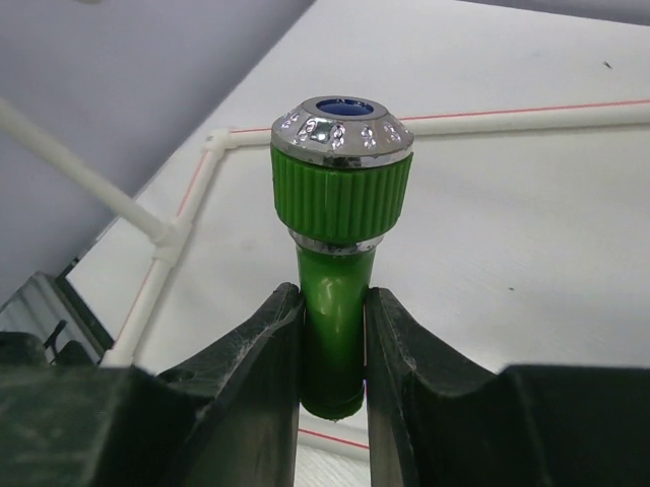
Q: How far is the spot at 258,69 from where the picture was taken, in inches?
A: ~30.7 in
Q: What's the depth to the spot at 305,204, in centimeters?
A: ~11.1 cm
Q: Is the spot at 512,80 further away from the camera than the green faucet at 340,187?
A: Yes
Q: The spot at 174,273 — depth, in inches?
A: ~24.4 in
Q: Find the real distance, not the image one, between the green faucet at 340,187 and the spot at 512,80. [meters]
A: ~0.533 m
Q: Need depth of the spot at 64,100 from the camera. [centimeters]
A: ~65.4 cm
